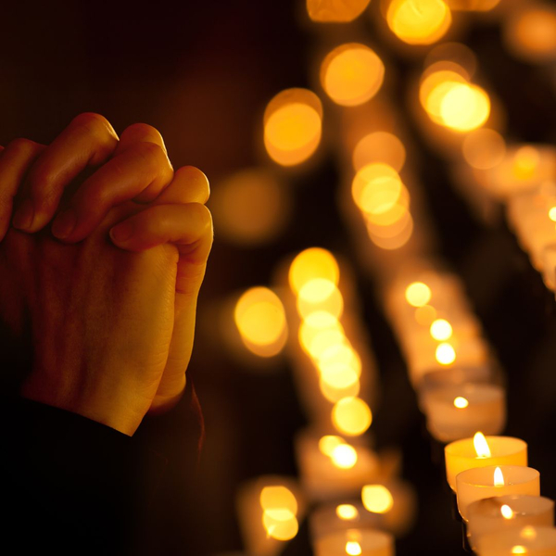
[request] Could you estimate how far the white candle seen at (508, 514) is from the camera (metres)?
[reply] Approximately 0.522 m.
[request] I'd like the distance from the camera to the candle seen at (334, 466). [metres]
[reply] Approximately 0.692 m.
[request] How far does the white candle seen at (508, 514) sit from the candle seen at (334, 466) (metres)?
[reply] Approximately 0.182 m.
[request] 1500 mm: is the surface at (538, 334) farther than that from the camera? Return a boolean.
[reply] False
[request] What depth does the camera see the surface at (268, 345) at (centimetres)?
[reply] Approximately 98.0 cm.
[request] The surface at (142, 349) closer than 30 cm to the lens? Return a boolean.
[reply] False
